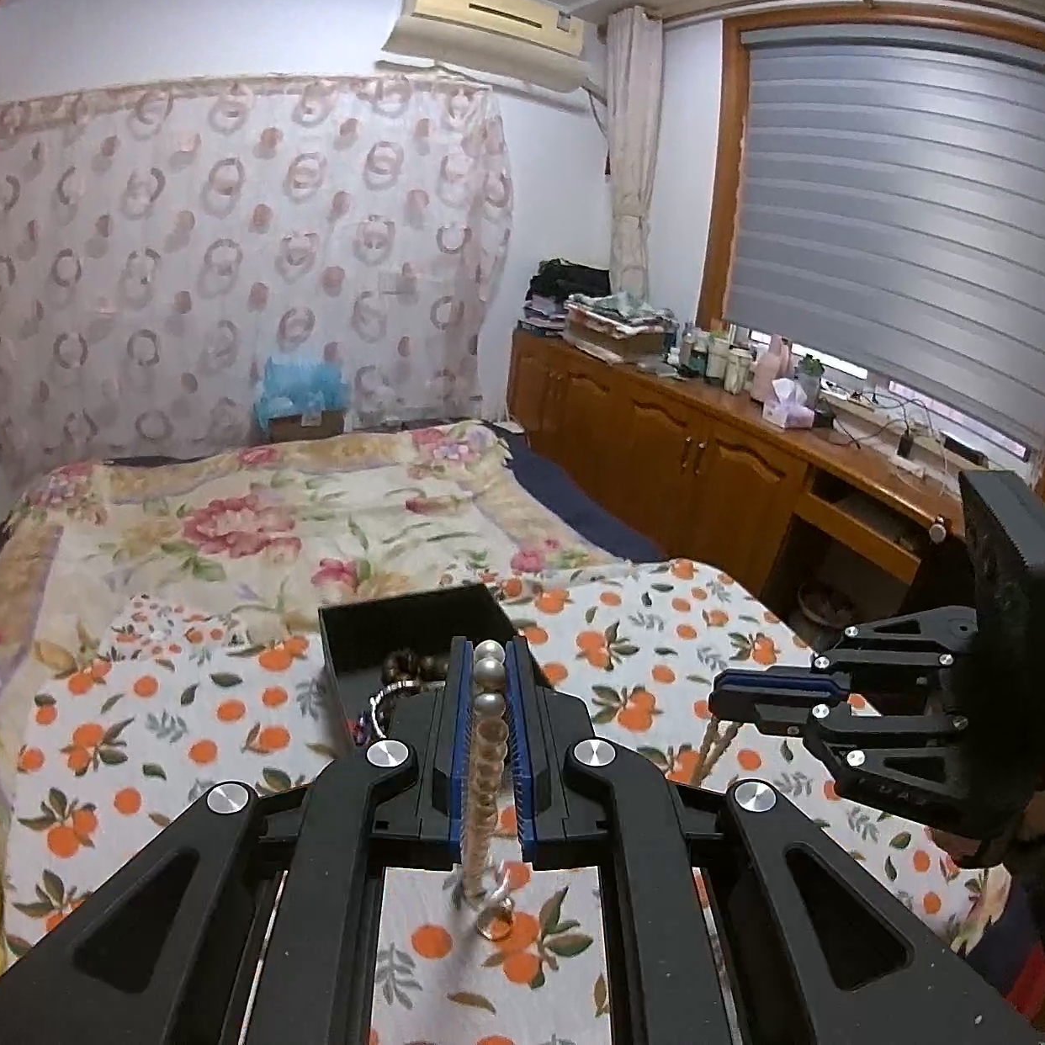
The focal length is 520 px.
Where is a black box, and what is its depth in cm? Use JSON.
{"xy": [362, 633], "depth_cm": 36.7}
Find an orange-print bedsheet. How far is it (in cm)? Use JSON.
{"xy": [133, 739], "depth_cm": 27.8}
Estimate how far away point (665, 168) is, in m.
1.785
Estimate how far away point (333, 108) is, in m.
1.461
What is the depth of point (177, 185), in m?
1.344
